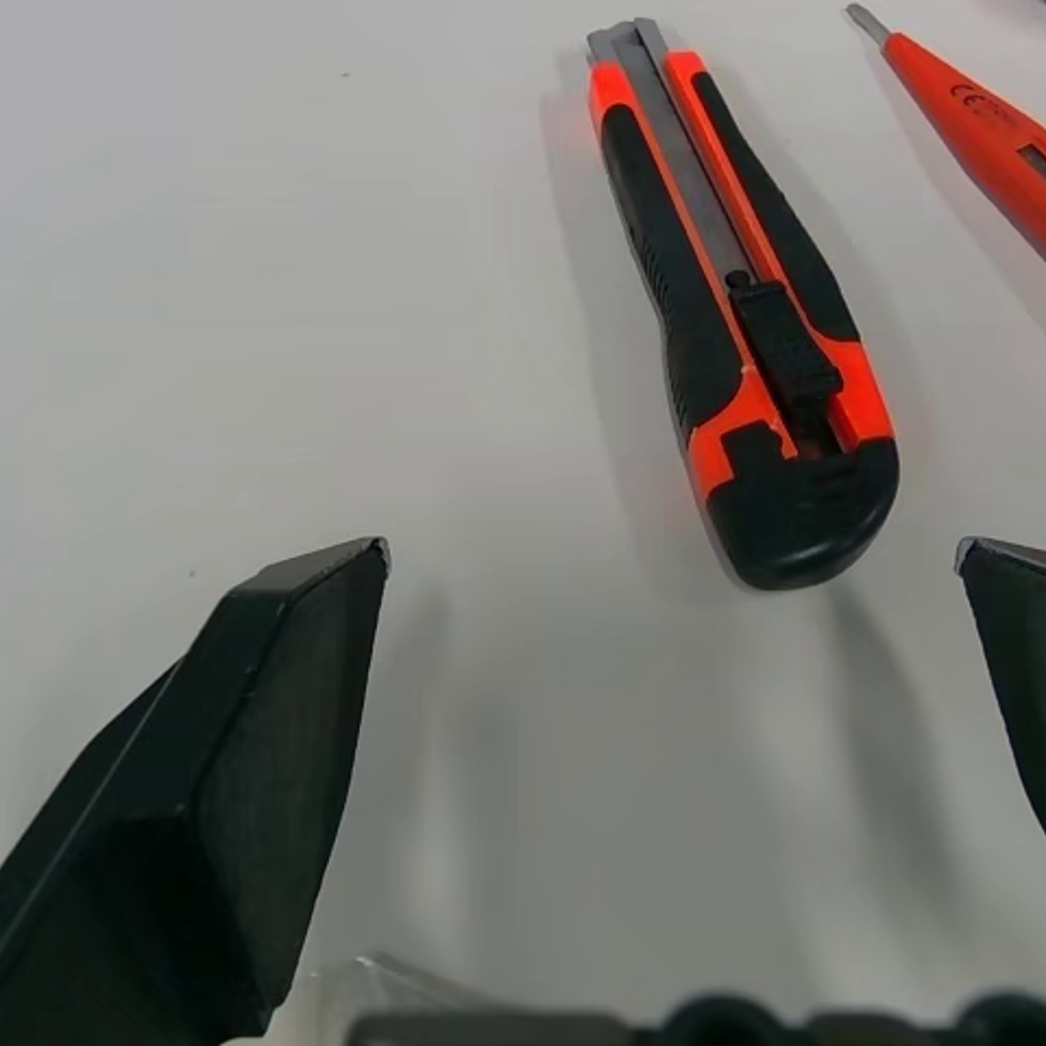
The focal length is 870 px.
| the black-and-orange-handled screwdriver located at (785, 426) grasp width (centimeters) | 3.3 |
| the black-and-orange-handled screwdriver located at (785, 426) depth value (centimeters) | 15.1 |
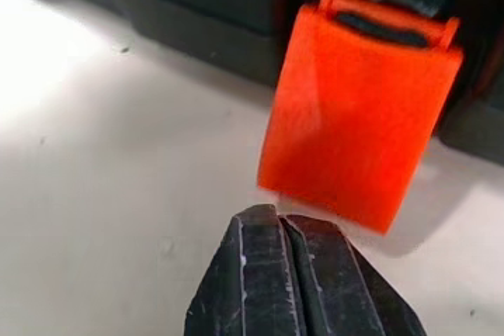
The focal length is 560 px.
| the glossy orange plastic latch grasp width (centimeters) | 2.8 |
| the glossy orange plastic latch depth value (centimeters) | 9.4 |
